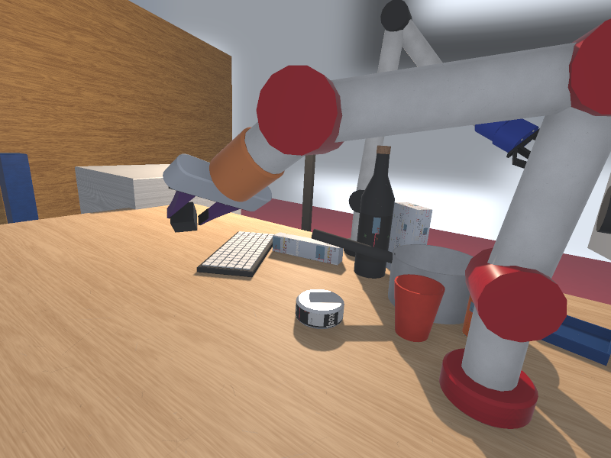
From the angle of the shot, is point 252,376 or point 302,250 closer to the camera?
point 252,376

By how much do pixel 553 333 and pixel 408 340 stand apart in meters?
0.242

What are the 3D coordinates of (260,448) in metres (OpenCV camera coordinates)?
(-0.046, 0.222, 0.319)

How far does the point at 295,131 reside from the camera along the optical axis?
297 millimetres

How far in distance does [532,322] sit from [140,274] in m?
0.700

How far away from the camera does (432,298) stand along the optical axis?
476mm

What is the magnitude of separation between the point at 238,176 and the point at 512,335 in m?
0.344

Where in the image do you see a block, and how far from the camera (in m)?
(185, 219), 0.463 m

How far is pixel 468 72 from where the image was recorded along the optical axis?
0.284 meters

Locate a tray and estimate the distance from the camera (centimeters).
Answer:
(583,336), 54.6 centimeters

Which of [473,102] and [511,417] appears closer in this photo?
[473,102]

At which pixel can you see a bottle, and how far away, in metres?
[376, 217], 0.702 metres

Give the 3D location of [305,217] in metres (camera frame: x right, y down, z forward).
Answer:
(-0.003, -0.087, 2.311)

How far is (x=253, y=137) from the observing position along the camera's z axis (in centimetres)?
34.2

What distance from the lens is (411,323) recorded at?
19.57 inches

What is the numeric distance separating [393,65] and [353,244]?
1.467 feet

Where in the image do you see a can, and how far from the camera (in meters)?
[319, 308], 0.523 meters

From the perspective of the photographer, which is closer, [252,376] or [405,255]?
[252,376]

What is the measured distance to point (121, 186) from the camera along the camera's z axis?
1298 millimetres

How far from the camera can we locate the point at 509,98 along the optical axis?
0.930ft

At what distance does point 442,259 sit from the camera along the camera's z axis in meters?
0.691
